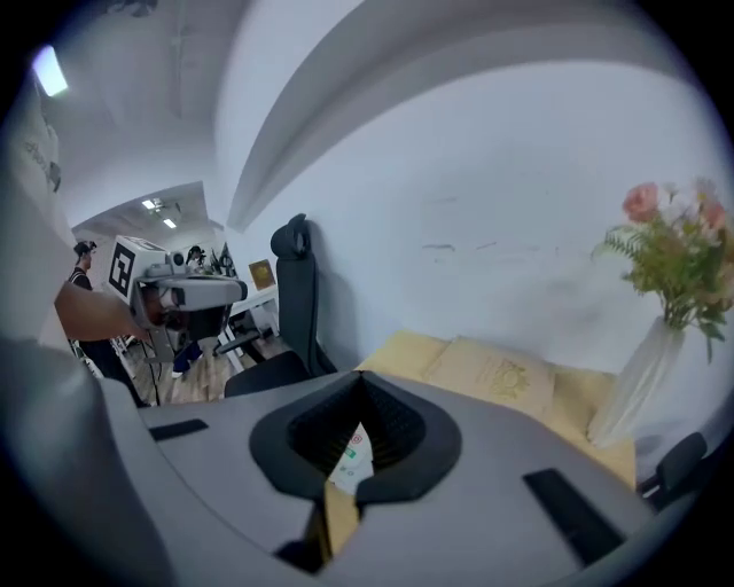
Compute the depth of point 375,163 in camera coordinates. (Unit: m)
0.400 m
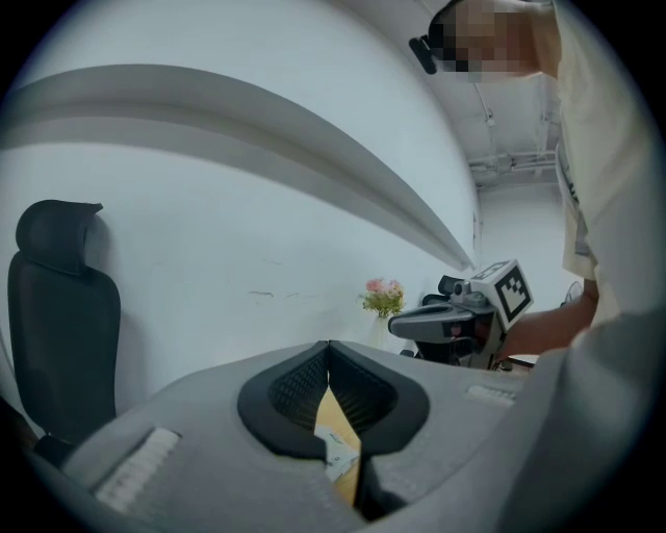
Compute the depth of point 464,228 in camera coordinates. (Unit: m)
1.394 m
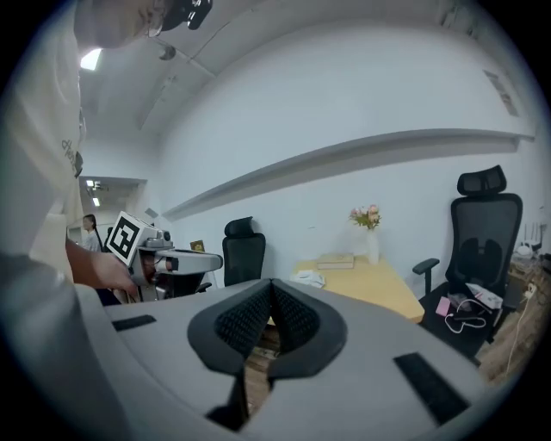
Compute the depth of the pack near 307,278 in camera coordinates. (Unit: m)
0.638 m
